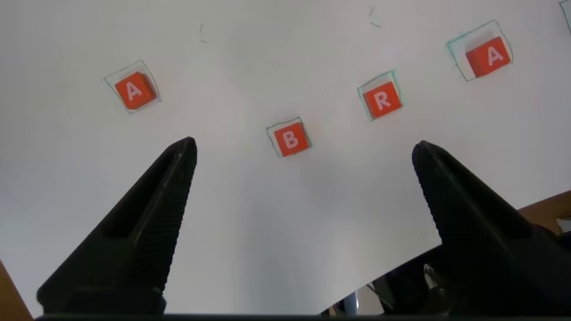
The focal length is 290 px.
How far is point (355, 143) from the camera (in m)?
0.322
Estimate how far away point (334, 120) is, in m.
0.319
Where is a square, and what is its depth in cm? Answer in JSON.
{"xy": [286, 133], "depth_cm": 30.8}
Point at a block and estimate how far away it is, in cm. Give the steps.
Pixel: (488, 57)
Edge pixels: (482, 45), (494, 69)
Size in the image = sqrt((494 - 482)^2 + (69 - 45)^2) = 27 px
Actual size ≈ 2.9 cm
Depth = focal length * actual size / size in the image = 290 * 2.9 / 27 = 31.1 cm
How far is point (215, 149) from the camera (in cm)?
32.5
